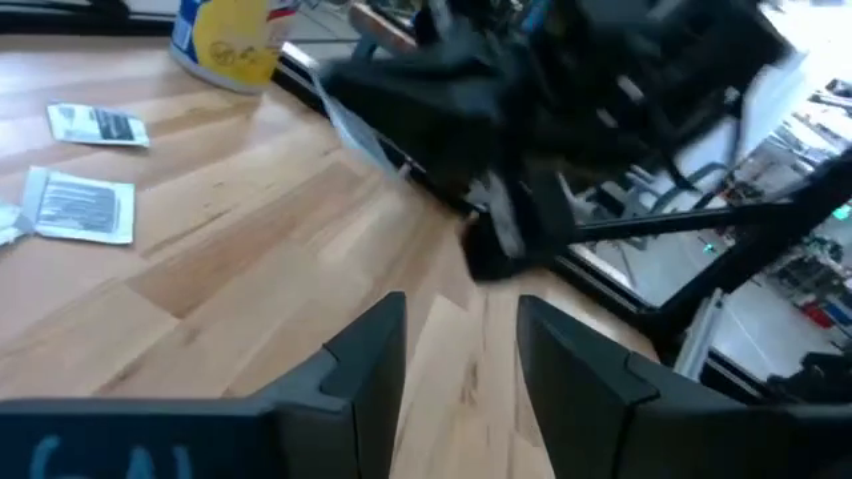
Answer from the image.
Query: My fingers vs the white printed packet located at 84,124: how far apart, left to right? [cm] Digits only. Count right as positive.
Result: -25.9
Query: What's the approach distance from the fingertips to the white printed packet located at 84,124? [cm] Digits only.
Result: 22.0
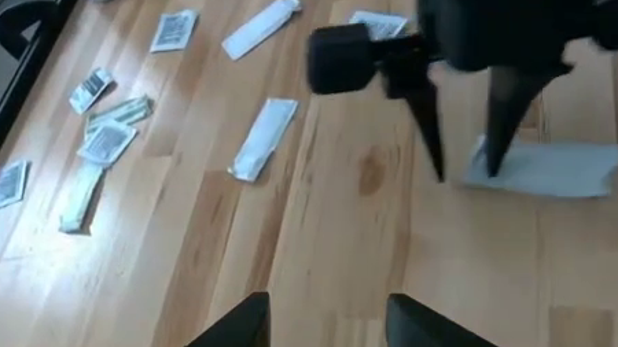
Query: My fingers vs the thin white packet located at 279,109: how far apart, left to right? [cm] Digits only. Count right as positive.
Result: -2.4
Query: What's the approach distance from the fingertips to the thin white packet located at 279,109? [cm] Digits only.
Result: 32.1
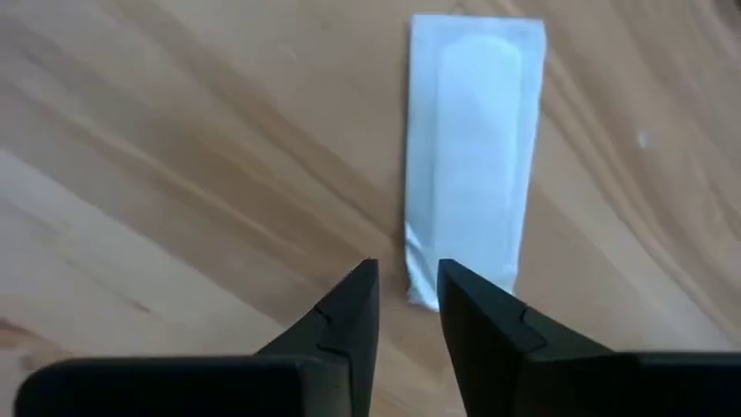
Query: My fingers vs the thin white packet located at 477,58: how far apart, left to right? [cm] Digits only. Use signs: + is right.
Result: +1.8
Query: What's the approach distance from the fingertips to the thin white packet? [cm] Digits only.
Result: 1.9
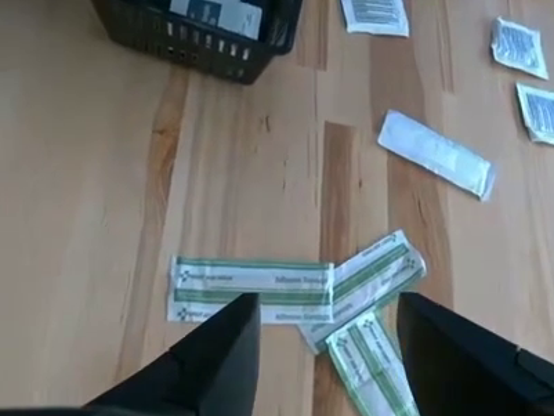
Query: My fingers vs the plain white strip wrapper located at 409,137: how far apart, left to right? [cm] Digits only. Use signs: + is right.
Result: +6.8
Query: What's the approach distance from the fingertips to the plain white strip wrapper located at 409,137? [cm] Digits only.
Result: 21.2
